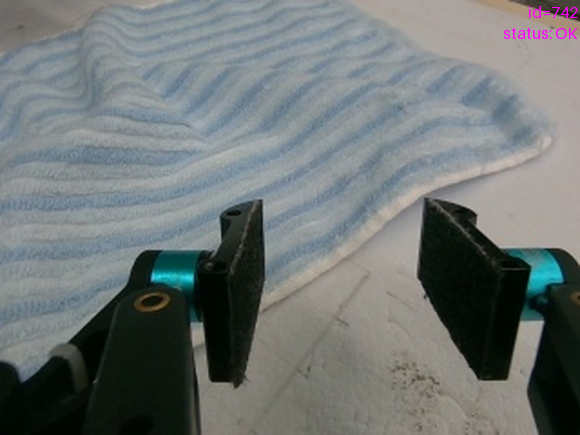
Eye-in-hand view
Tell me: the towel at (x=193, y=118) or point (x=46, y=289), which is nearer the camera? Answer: point (x=46, y=289)
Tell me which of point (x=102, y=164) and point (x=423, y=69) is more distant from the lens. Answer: point (x=423, y=69)
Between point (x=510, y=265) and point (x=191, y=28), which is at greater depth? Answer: point (x=191, y=28)
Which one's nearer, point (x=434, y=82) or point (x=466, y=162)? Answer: point (x=466, y=162)
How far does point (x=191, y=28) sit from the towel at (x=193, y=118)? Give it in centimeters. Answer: 10.0
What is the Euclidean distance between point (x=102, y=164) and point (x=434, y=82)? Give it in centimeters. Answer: 19.4
